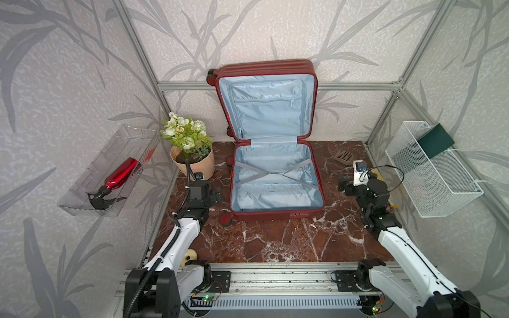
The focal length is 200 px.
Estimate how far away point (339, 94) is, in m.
1.030
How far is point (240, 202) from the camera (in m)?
0.957
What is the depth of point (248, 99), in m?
0.870
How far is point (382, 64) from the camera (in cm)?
90.6
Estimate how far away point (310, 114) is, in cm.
95.2
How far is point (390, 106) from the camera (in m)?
1.037
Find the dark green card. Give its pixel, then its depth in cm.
(434, 141), 74.4 cm
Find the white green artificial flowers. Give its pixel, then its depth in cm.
(198, 142), 98.0 cm
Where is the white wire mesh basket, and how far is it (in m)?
(434, 177), 0.646 m
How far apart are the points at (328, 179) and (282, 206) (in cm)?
30.9
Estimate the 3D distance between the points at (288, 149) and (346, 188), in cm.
45.1
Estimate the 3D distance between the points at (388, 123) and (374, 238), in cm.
75.8
